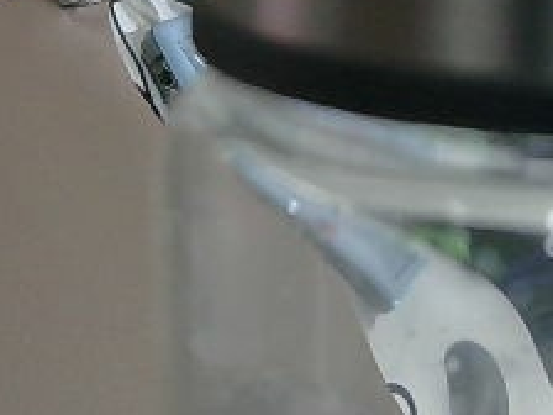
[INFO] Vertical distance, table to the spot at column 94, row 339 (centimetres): 0.0
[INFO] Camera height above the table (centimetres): 25.7
